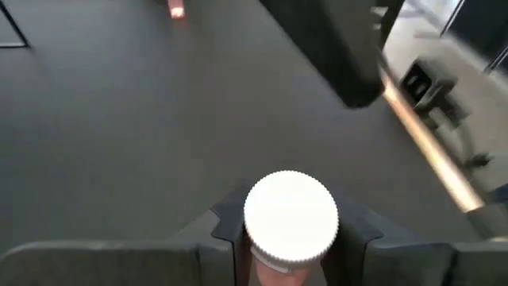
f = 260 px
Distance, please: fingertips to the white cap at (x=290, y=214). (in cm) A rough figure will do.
3 cm.
